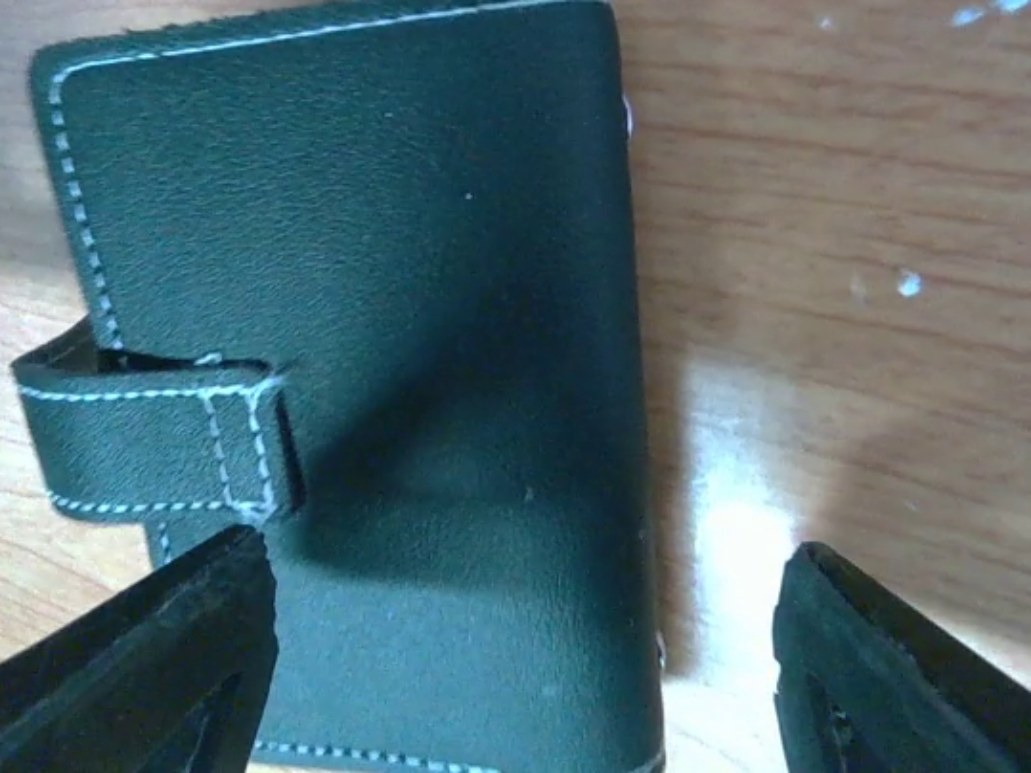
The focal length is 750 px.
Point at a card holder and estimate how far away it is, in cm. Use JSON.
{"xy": [350, 213], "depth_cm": 8.9}
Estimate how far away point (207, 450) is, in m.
0.098
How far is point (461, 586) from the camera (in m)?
0.098
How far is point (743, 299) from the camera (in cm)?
9.6
